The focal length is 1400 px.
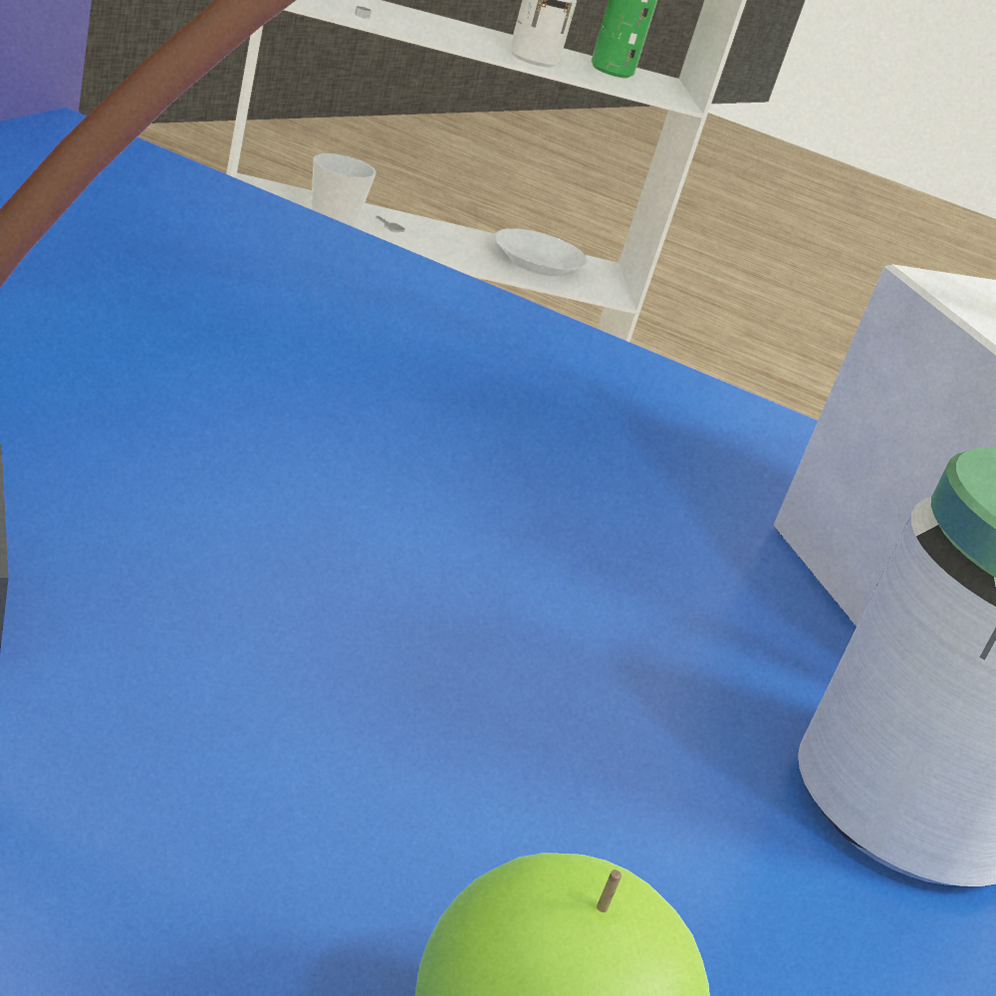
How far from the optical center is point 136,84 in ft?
1.229

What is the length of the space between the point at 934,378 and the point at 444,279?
12.31 inches

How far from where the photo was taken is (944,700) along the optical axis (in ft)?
1.295

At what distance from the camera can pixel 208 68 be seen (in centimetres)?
38.0

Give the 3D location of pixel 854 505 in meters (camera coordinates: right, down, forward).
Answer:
(0.140, 0.003, 0.550)

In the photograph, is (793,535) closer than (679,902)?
No

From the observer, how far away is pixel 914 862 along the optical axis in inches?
16.40

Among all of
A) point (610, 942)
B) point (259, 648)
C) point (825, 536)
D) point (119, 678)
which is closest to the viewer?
point (610, 942)

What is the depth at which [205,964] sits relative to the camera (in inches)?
13.01

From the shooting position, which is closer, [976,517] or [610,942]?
[610,942]

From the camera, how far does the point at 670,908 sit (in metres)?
0.309

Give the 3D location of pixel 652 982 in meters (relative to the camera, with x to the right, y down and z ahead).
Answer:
(0.032, 0.100, 0.287)

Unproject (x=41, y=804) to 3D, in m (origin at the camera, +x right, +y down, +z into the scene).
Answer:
(-0.118, 0.079, 0.359)

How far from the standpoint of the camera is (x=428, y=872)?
375mm

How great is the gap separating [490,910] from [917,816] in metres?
0.169

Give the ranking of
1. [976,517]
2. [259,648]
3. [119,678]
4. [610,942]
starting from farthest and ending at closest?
1. [259,648]
2. [119,678]
3. [976,517]
4. [610,942]

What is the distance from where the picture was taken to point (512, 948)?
0.287 meters

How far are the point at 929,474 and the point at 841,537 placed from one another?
56 millimetres

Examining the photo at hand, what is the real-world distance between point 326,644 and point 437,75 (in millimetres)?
3567

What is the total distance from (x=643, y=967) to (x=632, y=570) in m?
0.262

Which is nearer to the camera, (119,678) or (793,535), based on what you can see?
(119,678)

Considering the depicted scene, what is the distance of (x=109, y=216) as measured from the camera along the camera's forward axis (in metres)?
0.701

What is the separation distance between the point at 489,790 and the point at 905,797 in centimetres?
12.2
